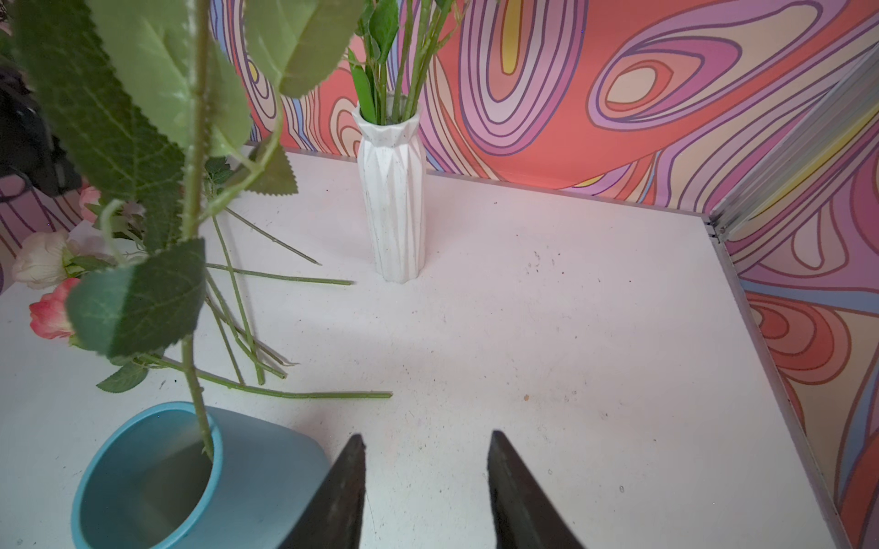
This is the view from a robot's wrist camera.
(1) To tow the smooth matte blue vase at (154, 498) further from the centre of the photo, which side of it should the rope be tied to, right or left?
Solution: left
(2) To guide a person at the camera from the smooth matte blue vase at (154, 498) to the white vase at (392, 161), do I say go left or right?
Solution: right
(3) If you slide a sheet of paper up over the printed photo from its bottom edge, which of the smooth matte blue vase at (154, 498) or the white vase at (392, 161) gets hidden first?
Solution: the smooth matte blue vase
